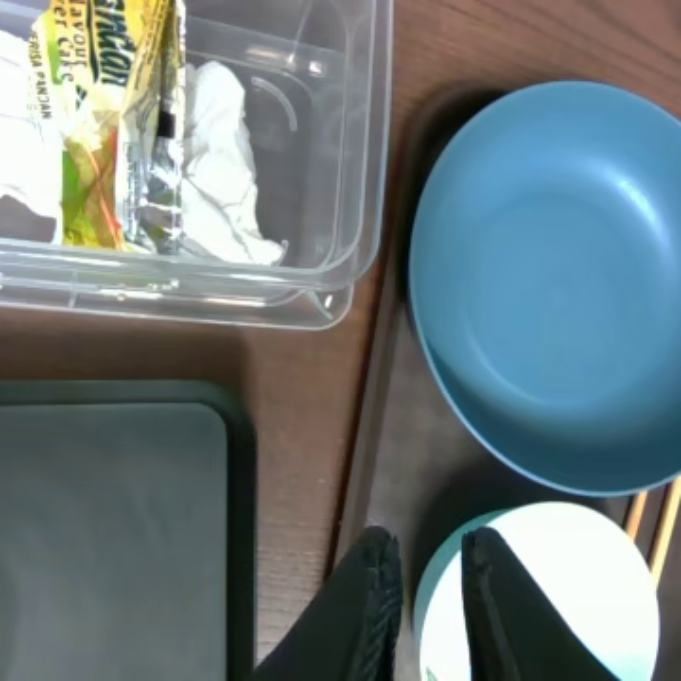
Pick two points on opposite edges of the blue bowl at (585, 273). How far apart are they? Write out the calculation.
Actual size ≈ 20.1 cm
Edge pixels: (522, 92), (653, 485)
Size in pixels = √((653 - 522)² + (485 - 92)²) = 414 px
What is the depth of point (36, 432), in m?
0.253
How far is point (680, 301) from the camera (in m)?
0.352
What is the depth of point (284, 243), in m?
0.291
